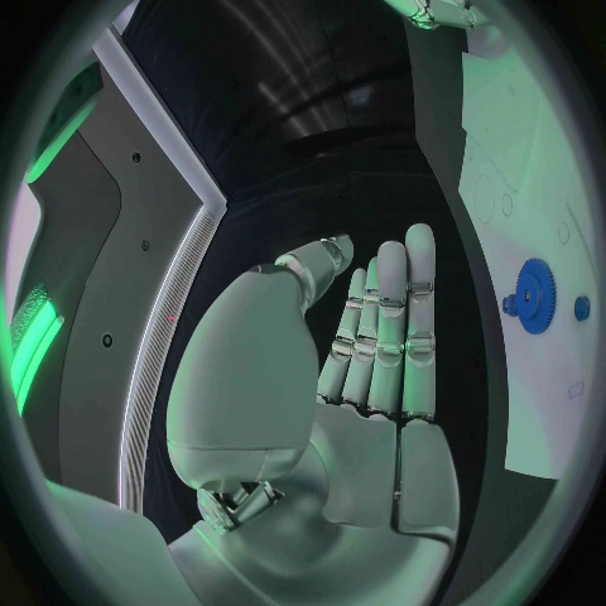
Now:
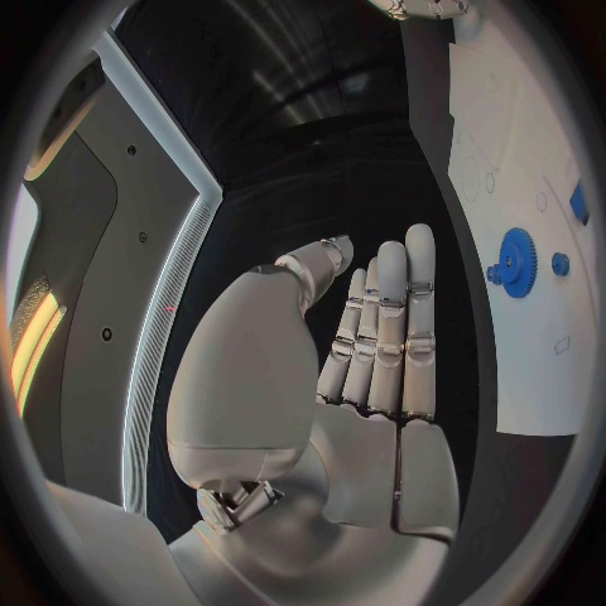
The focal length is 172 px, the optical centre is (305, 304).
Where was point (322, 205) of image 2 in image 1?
[326, 219]
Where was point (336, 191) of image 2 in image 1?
[340, 205]
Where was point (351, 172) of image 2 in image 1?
[356, 185]
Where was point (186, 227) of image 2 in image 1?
[189, 237]
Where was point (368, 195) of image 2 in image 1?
[372, 209]
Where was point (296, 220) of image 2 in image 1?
[299, 234]
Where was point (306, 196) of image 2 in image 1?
[310, 209]
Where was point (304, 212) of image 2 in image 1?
[308, 226]
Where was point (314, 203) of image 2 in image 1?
[319, 217]
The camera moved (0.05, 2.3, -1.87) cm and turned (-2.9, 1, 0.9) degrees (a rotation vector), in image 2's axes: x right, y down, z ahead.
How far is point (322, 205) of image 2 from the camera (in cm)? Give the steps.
In image 1: (326, 219)
Lens distortion: too large to triangulate
Depth by eye ≈ 96.3 cm
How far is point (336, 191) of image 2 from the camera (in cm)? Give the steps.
In image 1: (340, 205)
Lens distortion: too large to triangulate
Depth by eye ≈ 95.1 cm
